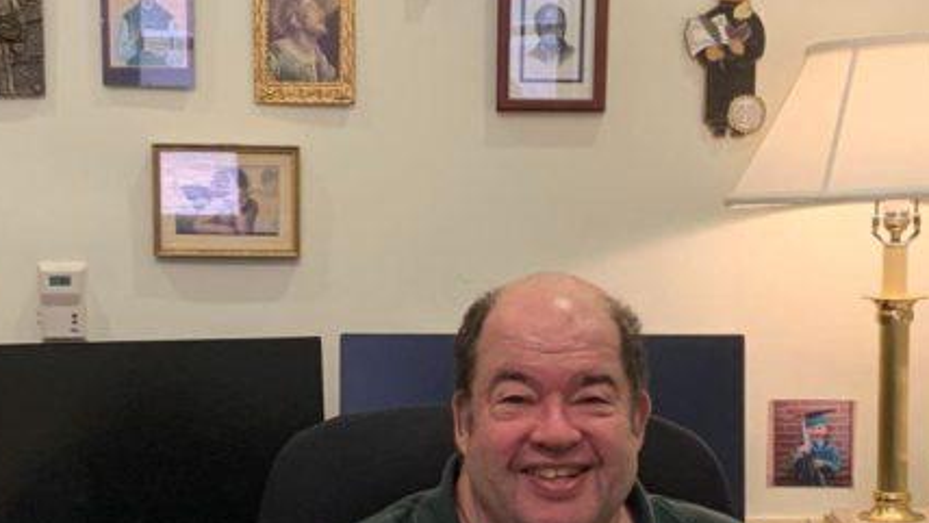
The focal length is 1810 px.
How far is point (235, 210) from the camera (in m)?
2.46
